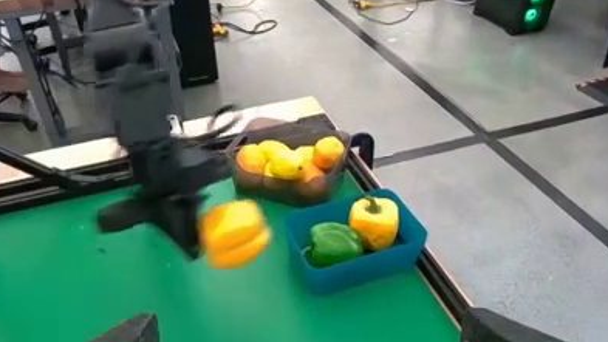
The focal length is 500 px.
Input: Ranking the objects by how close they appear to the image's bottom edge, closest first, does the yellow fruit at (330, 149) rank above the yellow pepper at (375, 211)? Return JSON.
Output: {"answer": "no"}
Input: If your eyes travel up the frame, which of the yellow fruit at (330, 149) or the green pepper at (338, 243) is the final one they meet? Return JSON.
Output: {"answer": "the yellow fruit"}
